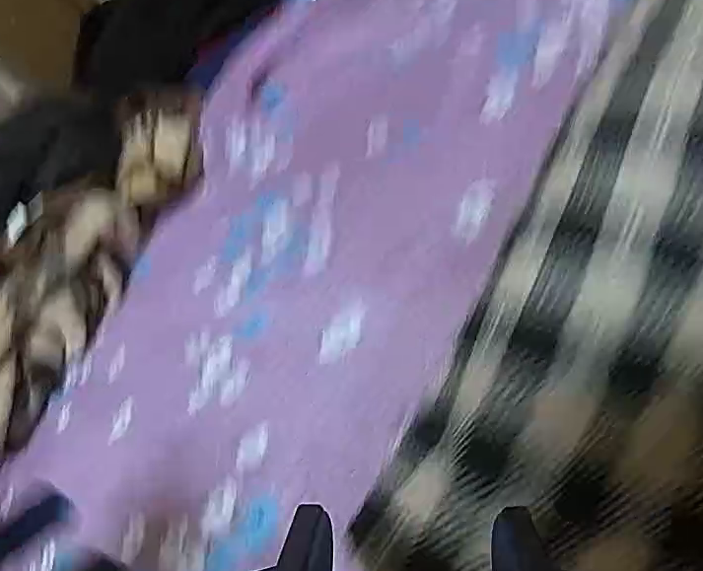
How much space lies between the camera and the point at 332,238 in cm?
34.0

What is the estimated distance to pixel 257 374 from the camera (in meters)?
0.313

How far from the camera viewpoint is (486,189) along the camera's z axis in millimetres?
273

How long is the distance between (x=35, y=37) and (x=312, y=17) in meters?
0.918

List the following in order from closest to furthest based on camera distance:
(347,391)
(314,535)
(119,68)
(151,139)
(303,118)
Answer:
(314,535) < (347,391) < (303,118) < (151,139) < (119,68)

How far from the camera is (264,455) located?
10.45 inches

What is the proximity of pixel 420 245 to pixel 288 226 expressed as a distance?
0.461 feet

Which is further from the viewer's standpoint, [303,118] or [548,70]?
[303,118]

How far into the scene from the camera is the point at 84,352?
0.548 metres

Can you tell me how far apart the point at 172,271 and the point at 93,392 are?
12.2 centimetres

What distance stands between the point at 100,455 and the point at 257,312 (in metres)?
0.165

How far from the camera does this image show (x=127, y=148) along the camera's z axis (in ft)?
2.119

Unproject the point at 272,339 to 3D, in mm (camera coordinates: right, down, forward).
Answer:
(-42, 29, 323)

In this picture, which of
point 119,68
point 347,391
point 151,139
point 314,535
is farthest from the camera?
point 119,68

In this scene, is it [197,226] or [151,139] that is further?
[151,139]

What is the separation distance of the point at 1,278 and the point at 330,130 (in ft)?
1.070

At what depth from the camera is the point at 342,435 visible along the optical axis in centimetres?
23.8

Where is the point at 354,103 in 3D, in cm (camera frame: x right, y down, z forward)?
(0.0, -14.5, 46.9)

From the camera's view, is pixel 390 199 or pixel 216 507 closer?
pixel 216 507

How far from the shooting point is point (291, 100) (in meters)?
0.568

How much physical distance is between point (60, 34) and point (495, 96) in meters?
1.239

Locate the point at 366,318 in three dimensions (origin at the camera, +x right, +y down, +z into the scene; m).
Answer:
(0.007, 0.015, 0.276)

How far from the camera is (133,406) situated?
1.303 feet
